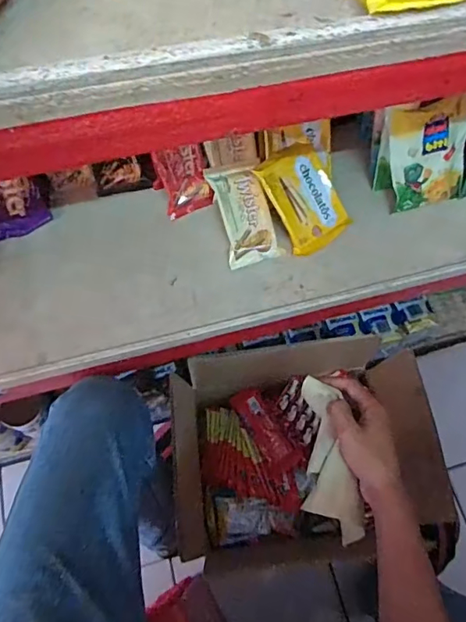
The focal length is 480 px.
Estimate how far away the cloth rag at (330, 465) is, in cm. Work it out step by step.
Edge pixels: (319, 380), (343, 546)
Real size ≈ 19.5 cm
Apparent size = √((343 - 319)² + (546 - 380)²) = 168 px
Depth = focal length · real size / apparent size = 480 · 19.5 / 168 = 55.7 cm
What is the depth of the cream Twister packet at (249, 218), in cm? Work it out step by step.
Edge pixels: (228, 167), (257, 263)
Real size ≈ 13.6 cm
Apparent size = √((257 - 228)² + (263 - 167)²) = 100 px
Depth = focal length · real size / apparent size = 480 · 13.6 / 100 = 65.3 cm
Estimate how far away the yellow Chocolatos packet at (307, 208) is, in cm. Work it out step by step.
Edge pixels: (283, 151), (329, 244)
Real size ≈ 14.0 cm
Apparent size = √((329 - 283)² + (244 - 151)²) = 104 px
Depth = focal length · real size / apparent size = 480 · 14.0 / 104 = 64.6 cm
